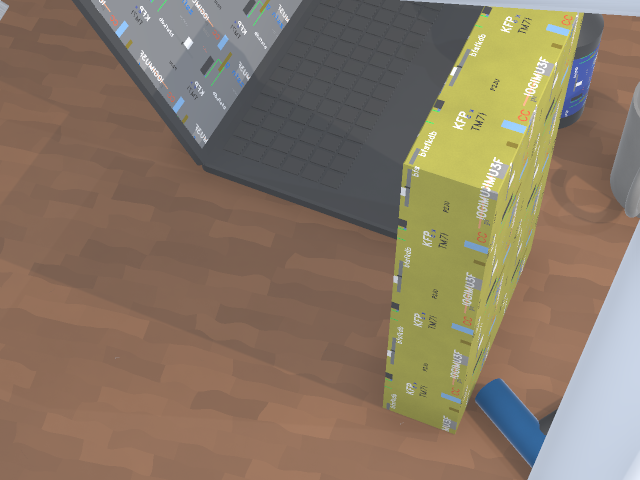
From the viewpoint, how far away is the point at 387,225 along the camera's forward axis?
1085mm

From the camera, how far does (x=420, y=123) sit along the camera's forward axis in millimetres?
1156

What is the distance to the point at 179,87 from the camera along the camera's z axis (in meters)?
1.108

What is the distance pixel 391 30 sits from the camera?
1227 millimetres

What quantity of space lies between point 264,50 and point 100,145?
178 mm

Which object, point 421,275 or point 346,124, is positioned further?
point 346,124

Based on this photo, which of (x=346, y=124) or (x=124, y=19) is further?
(x=346, y=124)

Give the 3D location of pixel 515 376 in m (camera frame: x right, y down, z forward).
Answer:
(0.154, 0.108, 1.009)

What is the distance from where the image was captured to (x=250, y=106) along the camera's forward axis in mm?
1168

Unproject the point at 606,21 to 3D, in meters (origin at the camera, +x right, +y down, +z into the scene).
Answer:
(0.281, -0.215, 1.255)

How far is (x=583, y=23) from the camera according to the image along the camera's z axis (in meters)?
1.083

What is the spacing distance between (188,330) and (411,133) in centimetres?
27.8

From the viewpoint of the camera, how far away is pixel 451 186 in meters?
0.758

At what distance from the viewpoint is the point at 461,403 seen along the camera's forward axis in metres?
0.946

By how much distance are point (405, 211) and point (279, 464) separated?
0.264m

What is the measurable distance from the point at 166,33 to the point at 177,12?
25 millimetres

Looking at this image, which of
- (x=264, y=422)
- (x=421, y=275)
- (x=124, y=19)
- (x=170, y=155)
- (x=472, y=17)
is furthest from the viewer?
(x=472, y=17)
